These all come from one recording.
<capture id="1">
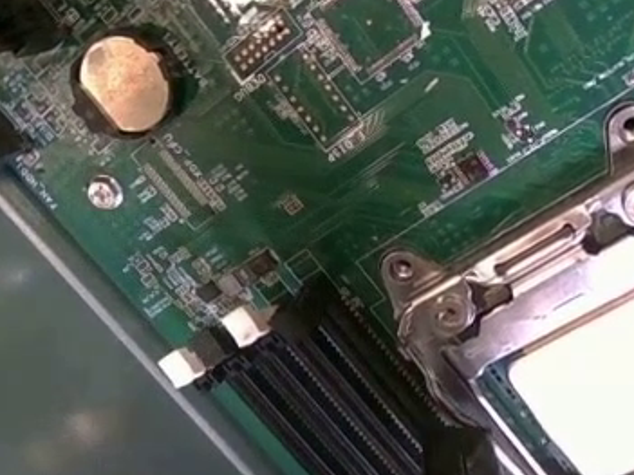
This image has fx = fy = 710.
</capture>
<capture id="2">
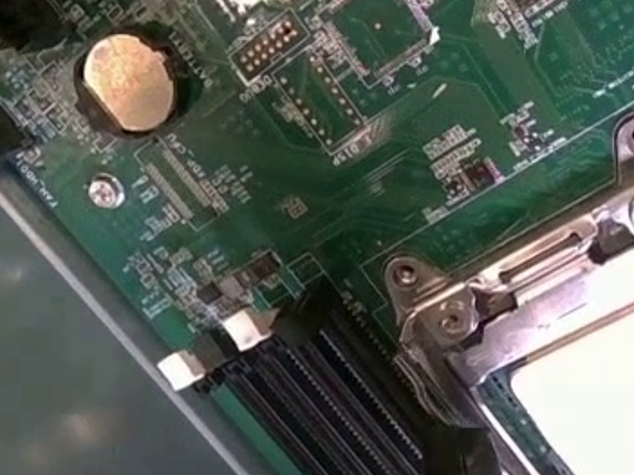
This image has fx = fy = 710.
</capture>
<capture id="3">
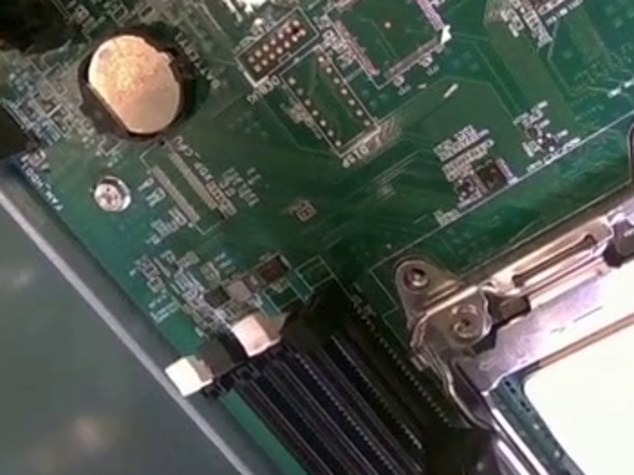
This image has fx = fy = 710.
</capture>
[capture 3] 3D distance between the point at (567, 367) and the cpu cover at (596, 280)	2 cm
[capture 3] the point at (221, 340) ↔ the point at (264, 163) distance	4 cm
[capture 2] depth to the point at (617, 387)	14 cm
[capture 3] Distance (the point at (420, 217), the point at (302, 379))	5 cm
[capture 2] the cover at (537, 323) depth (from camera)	14 cm
